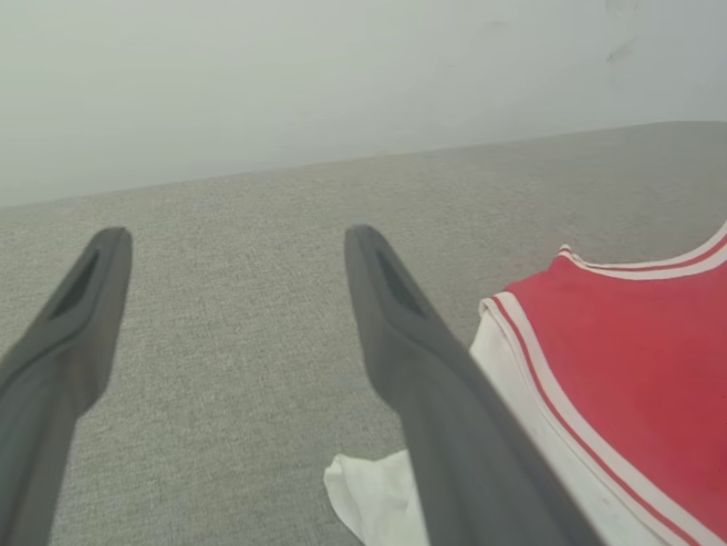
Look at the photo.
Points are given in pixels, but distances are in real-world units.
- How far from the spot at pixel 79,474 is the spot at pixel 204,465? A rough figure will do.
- 50 millimeters.
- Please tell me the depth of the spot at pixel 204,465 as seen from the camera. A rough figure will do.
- 218 millimeters.
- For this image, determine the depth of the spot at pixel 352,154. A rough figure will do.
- 696 millimeters.
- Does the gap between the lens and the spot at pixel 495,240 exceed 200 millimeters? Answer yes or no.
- Yes.
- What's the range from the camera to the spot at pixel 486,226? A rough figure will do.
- 384 millimeters.
